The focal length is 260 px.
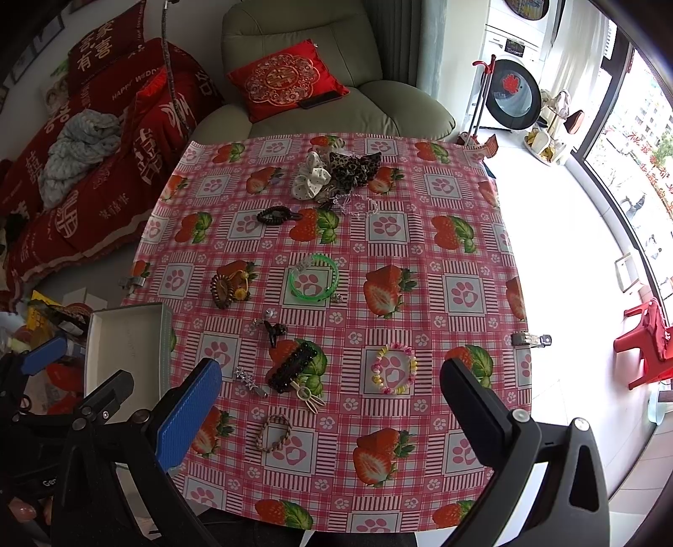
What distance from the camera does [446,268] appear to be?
39.6 cm

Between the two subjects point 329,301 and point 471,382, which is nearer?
point 471,382

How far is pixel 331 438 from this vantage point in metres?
0.30

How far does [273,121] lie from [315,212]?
61.2 cm

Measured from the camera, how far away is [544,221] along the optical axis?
1.12 metres

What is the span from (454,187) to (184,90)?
134.2cm

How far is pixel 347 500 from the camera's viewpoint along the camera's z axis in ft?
0.86

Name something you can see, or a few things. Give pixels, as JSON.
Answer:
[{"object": "braided bracelet", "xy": [272, 434]}]

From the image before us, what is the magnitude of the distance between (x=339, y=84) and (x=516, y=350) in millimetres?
1095

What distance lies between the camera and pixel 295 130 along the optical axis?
2.451 ft

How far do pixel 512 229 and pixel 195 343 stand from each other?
1459mm

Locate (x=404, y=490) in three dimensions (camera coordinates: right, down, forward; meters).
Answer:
(0.102, 0.279, 0.263)

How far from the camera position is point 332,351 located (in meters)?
0.36

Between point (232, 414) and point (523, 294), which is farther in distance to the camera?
point (523, 294)

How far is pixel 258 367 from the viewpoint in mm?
352

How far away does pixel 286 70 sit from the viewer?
0.78 m

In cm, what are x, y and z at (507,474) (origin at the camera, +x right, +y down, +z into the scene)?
(4.7, 4.9, 4.2)

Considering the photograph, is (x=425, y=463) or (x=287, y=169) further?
(x=287, y=169)
